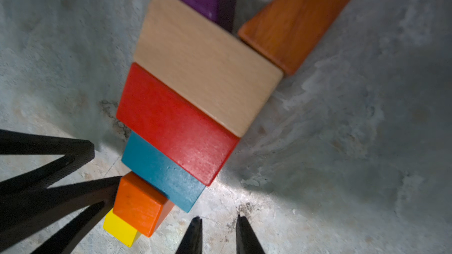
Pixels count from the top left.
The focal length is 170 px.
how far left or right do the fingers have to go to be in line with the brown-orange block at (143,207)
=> 4.2 centimetres left
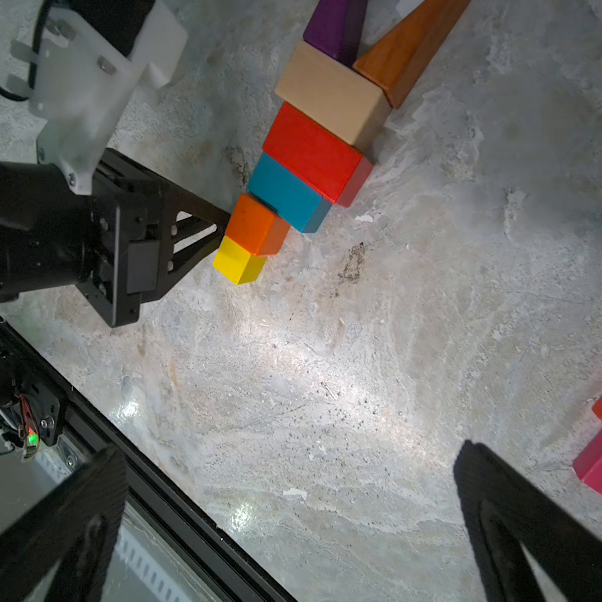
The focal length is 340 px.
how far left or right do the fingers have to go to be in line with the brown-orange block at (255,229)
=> 2.1 centimetres left
